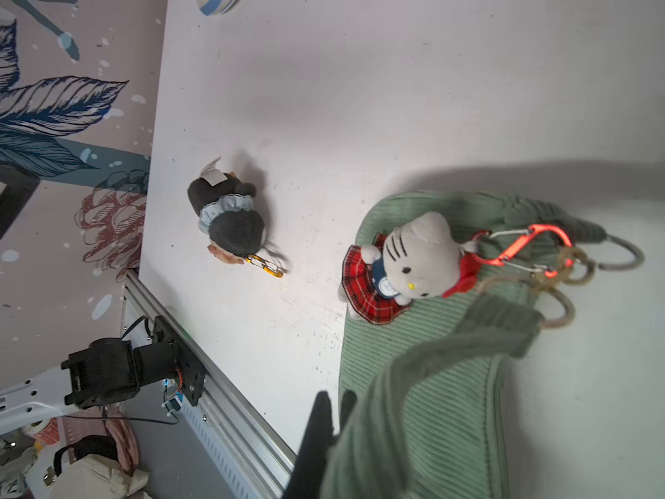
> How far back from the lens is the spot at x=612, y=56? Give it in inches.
6.6 in
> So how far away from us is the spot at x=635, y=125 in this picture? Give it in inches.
6.4 in
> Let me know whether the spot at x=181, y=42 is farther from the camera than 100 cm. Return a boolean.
false
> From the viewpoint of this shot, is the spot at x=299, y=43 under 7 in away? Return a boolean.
false
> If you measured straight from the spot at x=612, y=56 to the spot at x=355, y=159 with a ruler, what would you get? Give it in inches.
7.4 in
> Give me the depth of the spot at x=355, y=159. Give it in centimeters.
28.4 cm
